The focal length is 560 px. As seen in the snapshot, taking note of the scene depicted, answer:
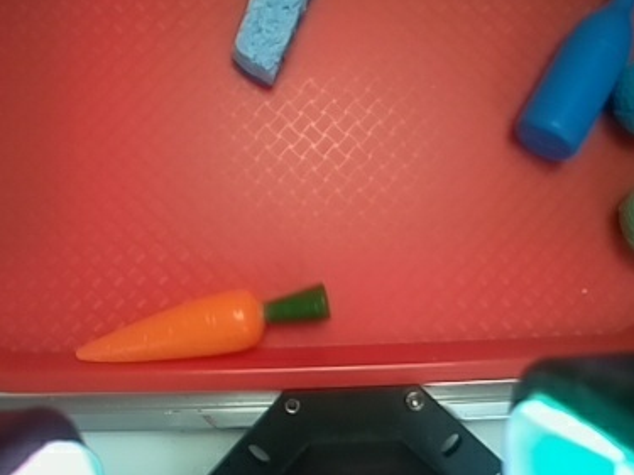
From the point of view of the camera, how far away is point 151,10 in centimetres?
29.7

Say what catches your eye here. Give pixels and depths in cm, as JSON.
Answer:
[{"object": "tray", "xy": [102, 34], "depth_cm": 29.5}]

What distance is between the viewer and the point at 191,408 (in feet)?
0.923

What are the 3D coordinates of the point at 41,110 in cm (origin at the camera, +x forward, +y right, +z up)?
(29.0, -14.6, 6.7)

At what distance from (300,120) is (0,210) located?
0.537 ft

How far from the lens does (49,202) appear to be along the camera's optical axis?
286 mm

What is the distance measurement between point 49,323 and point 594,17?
0.322 meters

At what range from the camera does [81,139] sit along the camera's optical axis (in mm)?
289

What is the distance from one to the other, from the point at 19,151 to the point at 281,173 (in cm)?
13.9

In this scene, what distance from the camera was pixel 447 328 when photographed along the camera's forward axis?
28.8 centimetres

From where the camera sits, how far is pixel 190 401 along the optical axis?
281mm

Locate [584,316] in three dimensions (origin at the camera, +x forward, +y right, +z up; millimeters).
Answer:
(291, 141, -42)

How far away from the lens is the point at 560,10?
0.305 meters

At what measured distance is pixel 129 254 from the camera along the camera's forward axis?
28.6cm

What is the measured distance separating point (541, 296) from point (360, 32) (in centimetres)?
17.0
